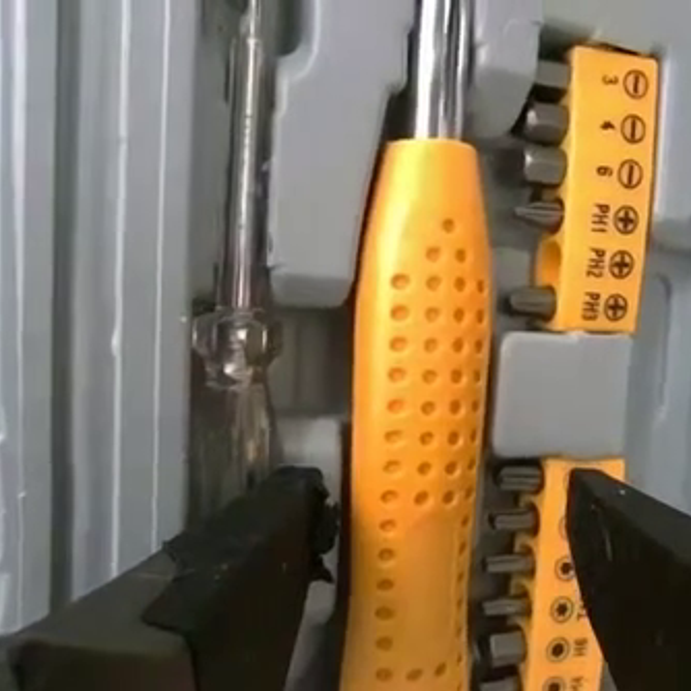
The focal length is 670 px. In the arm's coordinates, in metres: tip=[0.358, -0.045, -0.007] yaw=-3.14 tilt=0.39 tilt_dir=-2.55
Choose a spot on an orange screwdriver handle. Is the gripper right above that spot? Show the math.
Orange screwdriver handle: pixel (418, 416)
Where the gripper would land: (443, 495)
Offset right in the image ≈ -0.007 m
Offset up in the image ≈ 0.014 m
Image right, in the arm's axes = (cos(yaw), sin(yaw)) = (cos(-3.14), sin(-3.14)) = (-1.000, -0.002)
Image up, in the arm's axes = (-sin(yaw), cos(yaw)) = (0.002, -1.000)
Move = offset right × image right + offset up × image up = -0.007 × (-1.000, -0.002) + 0.014 × (0.002, -1.000) = (0.007, -0.014) m
Goal = tip + move = (0.358, -0.045) + (0.007, -0.014) = (0.365, -0.059) m
Length of the move = √(0.007² + (-0.014)²) = 0.016 m
Lined up (within 0.02 m)? 0.016 < 0.02, so yes
